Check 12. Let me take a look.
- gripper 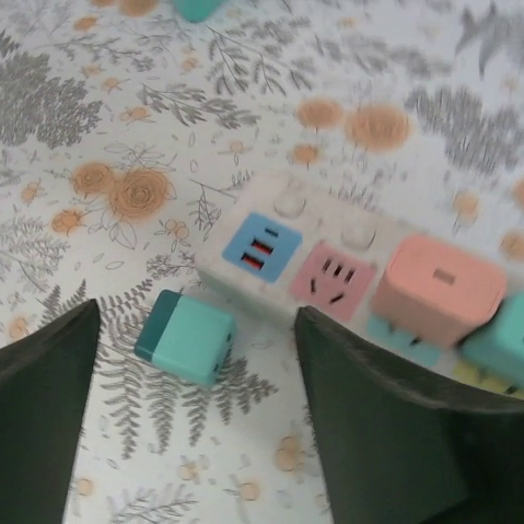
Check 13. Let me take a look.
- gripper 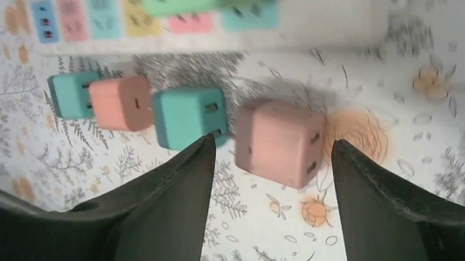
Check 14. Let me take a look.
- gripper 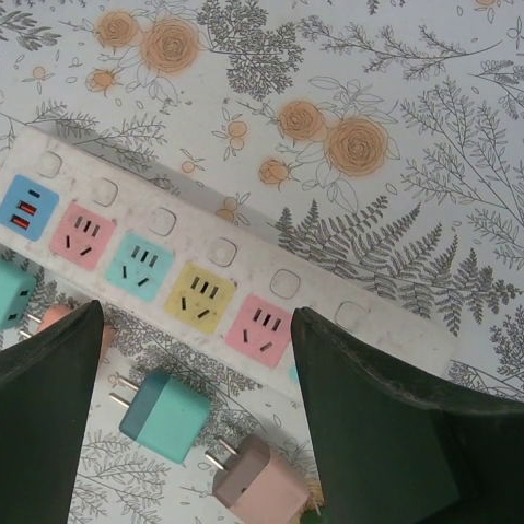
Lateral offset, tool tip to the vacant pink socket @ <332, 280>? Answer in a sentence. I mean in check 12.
The arm's lateral step to align the jaws with the vacant pink socket @ <332, 280> is 2.7 inches to the right.
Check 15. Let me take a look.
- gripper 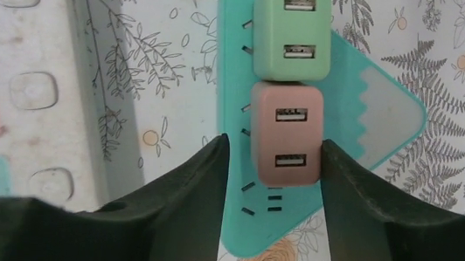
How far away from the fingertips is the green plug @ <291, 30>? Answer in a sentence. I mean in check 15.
The straight-line distance between the gripper tips and the green plug @ <291, 30> is 2.0 inches.
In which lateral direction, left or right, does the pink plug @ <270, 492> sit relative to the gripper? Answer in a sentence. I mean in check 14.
To line up with the pink plug @ <270, 492>, the gripper must shift right.
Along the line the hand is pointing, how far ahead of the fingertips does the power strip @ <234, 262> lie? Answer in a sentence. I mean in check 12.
Along the gripper's pointing direction, the power strip @ <234, 262> lies ahead of the fingertips by 2.8 inches.
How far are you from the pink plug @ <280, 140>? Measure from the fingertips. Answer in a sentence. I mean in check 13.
The pink plug @ <280, 140> lies roughly 1.3 inches from the fingertips.
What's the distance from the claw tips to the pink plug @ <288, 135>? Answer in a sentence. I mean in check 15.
The pink plug @ <288, 135> is located 0.7 inches from the end effector's fingertips.
